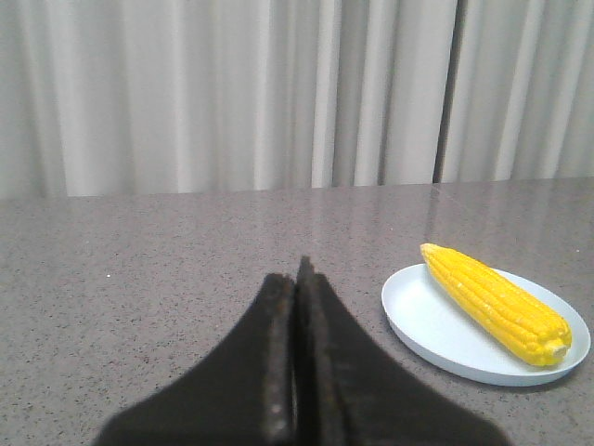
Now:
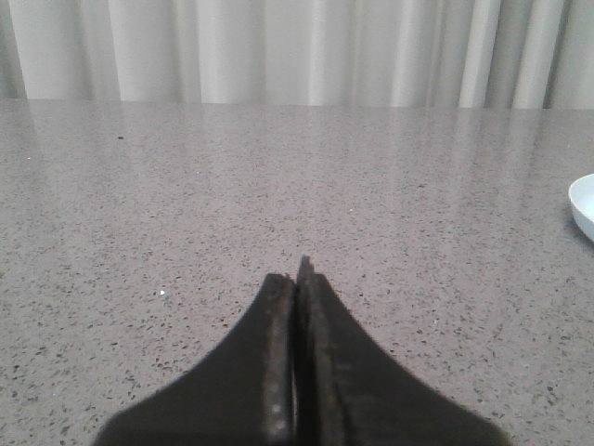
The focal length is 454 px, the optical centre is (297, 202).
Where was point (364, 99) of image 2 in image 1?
[230, 184]
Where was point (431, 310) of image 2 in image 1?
hidden
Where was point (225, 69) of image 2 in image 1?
[91, 164]
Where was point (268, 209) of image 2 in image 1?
[141, 335]
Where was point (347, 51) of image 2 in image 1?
[211, 144]
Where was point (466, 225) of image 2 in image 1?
hidden
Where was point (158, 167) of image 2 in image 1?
[27, 294]
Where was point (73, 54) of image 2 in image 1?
out of view
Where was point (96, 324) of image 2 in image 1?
out of view
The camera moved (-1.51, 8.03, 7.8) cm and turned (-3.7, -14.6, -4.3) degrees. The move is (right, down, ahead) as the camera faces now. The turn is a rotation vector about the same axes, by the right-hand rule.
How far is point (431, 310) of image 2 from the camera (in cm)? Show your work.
Same point in image 1: hidden, so can't triangulate
Depth: about 24.7 cm
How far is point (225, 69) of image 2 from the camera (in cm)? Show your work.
Same point in image 1: (91, 164)
Lens distortion: small
Corrected for the turn = (91, 164) rotated by (3.7, 14.6, 4.3) degrees = (222, 128)
Shift in y = 128 - 69 = 59 px
Pixels from centre = 128 - 202 = -74 px
Depth = (focal length * move down - pixels from centre * move ahead) / shift = (454 * 8.03 - (-74) * 7.8) / 59 = (3645.62 - (-577.2)) / 59 = 4222.82 / 59 = 71.6 cm
